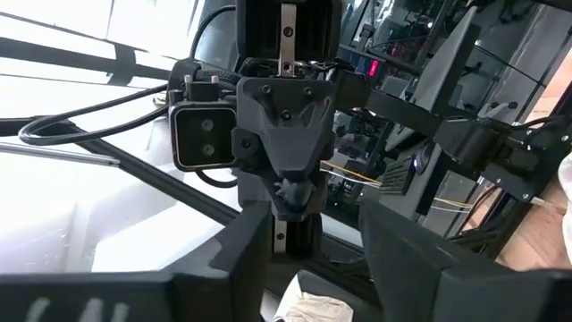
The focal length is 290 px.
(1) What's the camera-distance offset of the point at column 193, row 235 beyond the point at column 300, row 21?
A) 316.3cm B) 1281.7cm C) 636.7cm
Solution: A)
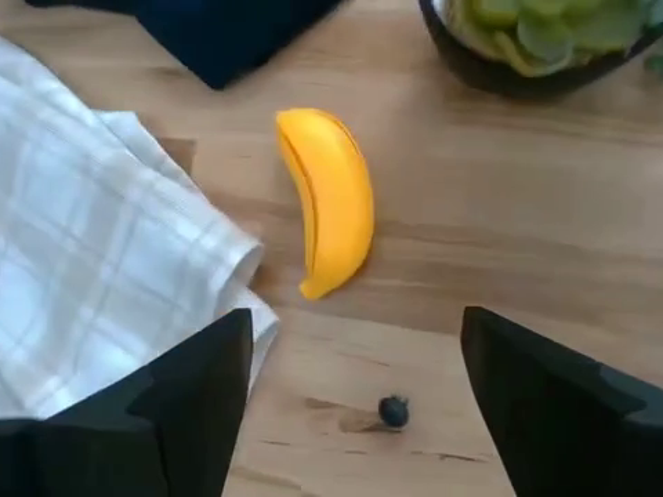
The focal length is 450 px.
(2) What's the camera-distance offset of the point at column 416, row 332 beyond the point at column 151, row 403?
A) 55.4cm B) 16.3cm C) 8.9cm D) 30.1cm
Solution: B)
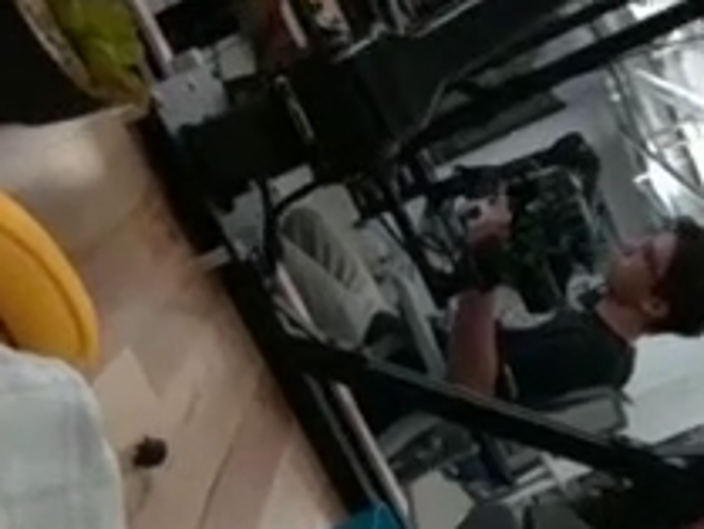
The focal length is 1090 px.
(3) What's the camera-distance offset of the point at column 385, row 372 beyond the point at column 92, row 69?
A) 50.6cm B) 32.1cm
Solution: B)
